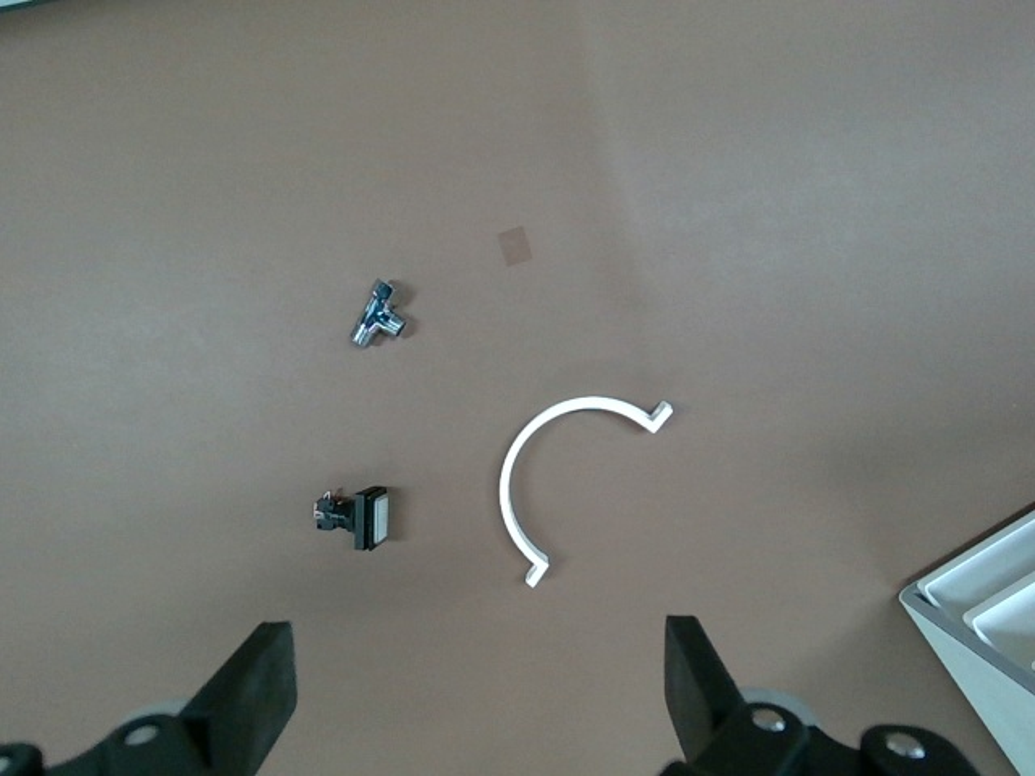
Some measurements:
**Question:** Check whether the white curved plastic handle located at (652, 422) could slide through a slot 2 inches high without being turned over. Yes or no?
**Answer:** yes

